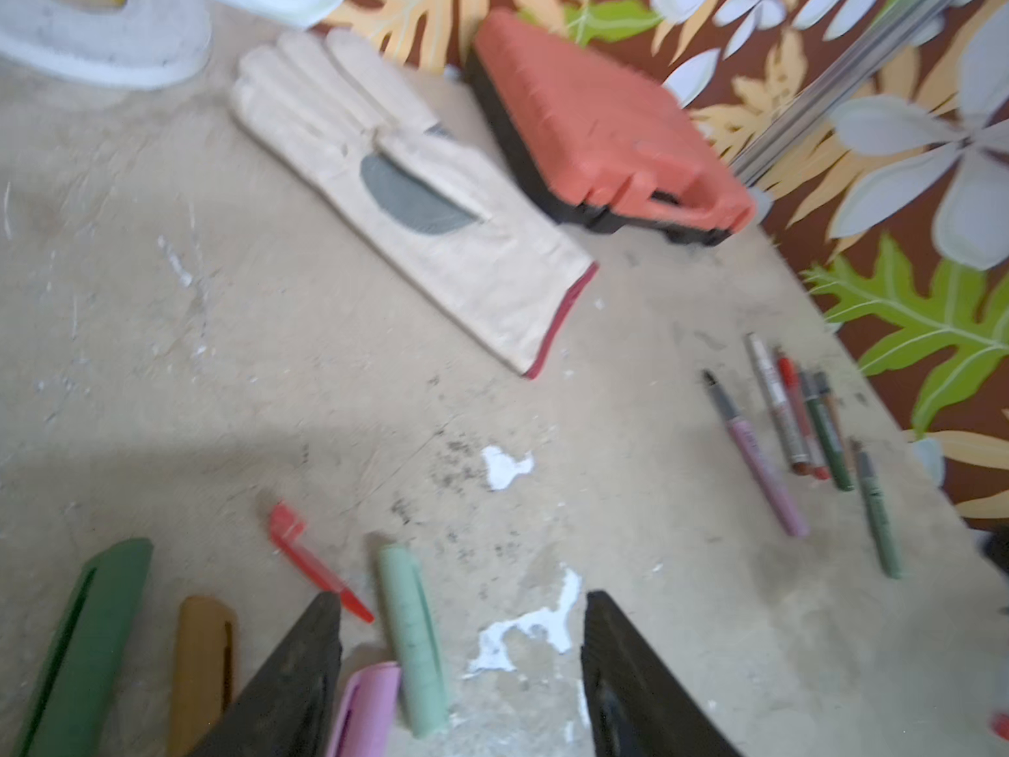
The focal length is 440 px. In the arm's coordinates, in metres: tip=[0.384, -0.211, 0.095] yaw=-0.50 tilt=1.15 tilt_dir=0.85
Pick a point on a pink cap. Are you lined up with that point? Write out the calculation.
Pink cap: at (368, 707)
Going straight down, the gripper lands at: (360, 652)
Offset right in the image ~ 0.002 m
Offset up in the image ~ -0.015 m
Image right, in the arm's axes = (cos(yaw), sin(yaw)) = (cos(-0.50), sin(-0.50)) = (0.878, -0.479)
Image up, in the arm's axes = (-sin(yaw), cos(yaw)) = (0.479, 0.878)
Move = offset right * image right + offset up * image up = 0.002 * (0.878, -0.479) + (-0.015) * (0.479, 0.878) = (-0.005, -0.014) m
New position = tip + move = (0.384, -0.211) + (-0.005, -0.014) = (0.379, -0.225) m
Distance to move = sqrt((-0.005)**2 + (-0.014)**2) = 0.015 m
Lined up (within 0.02 m)? 0.015 < 0.02, so yes
